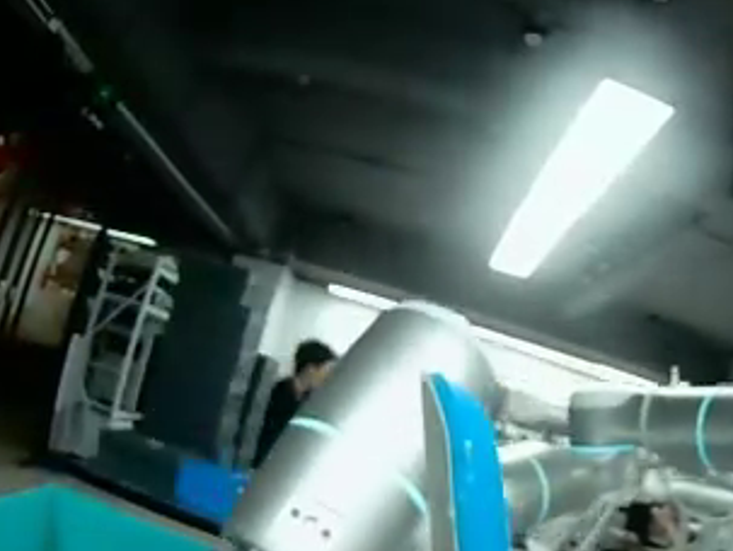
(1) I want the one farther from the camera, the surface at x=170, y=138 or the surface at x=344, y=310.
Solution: The farther one is the surface at x=344, y=310.
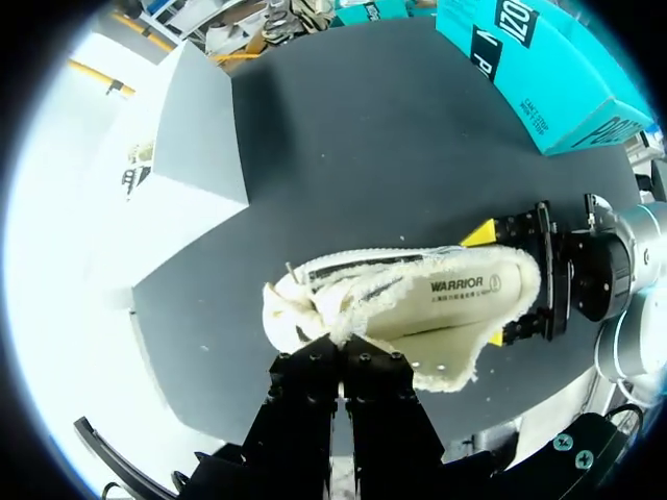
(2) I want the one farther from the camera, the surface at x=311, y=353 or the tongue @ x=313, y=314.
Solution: The farther one is the tongue @ x=313, y=314.
